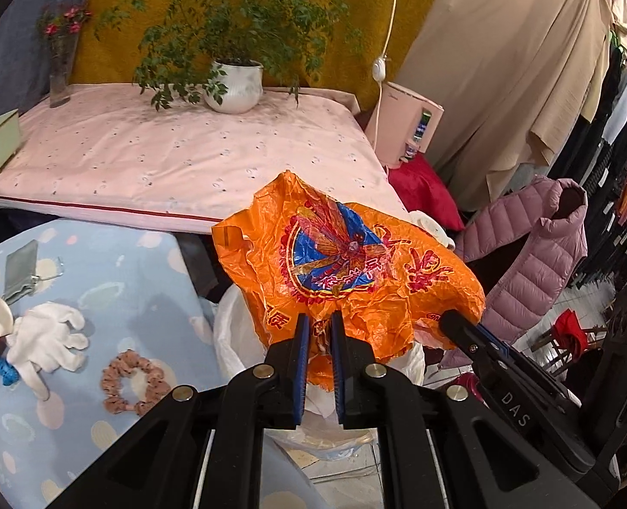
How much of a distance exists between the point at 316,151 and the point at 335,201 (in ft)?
1.491

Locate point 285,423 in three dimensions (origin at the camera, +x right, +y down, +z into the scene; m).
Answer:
(-0.009, 0.050, 0.067)

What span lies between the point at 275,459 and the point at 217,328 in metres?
0.146

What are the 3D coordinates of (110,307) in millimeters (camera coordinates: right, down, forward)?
(-244, 64, 244)

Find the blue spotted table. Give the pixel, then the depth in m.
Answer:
[116, 273], 0.275 m

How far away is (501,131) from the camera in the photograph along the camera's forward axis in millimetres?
696

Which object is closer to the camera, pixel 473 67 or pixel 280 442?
pixel 280 442

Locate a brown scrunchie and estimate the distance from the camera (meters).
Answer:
(133,381), 0.204 meters

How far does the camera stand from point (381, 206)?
467 millimetres

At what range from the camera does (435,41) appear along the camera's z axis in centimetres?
56.5

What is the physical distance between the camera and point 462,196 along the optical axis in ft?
3.181

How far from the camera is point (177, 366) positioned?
23.2 cm

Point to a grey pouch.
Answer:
(21,269)

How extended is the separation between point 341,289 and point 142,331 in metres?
0.242

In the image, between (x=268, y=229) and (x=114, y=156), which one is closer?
(x=268, y=229)

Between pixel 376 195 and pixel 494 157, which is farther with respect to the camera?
pixel 494 157

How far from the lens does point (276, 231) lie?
14.5 cm

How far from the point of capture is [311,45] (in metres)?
0.488

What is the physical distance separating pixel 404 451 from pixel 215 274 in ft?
2.078

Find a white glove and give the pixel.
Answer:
(45, 342)

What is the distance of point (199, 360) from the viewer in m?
0.244
